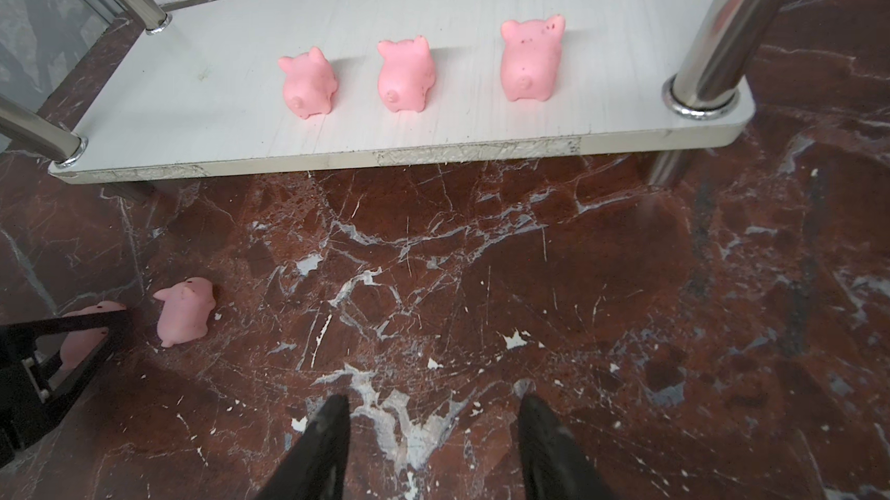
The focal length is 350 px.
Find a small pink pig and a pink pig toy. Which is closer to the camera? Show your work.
Small pink pig: pixel (189, 301), depth ≈ 25.3 cm
Pink pig toy: pixel (531, 60), depth ≈ 18.0 cm
Compare the depths: 18.0 < 25.3
Answer: pink pig toy
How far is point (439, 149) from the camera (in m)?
0.204
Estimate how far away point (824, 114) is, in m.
0.218
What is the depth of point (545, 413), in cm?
8.4
